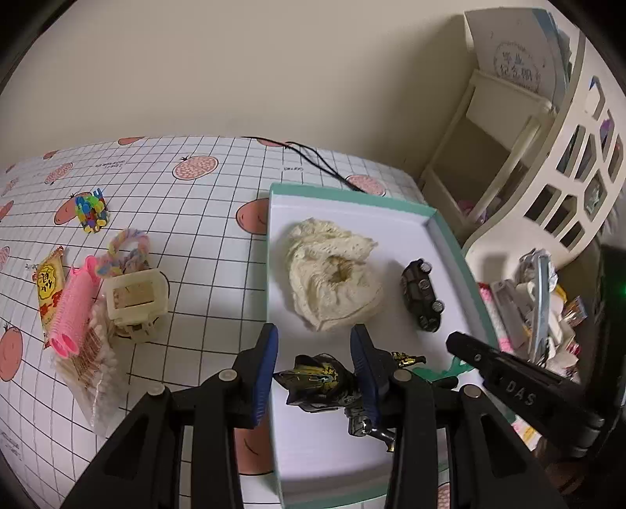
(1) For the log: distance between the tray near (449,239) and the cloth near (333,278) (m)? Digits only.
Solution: 0.18
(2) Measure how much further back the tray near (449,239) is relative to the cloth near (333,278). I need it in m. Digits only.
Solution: 0.07
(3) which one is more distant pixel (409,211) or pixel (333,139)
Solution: pixel (333,139)
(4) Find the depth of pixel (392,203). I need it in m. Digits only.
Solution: 0.29
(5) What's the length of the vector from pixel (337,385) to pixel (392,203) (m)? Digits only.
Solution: 0.26
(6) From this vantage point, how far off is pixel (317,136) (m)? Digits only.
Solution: 0.44
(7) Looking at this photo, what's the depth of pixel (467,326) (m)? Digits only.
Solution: 0.23
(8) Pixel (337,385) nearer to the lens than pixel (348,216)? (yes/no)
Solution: yes
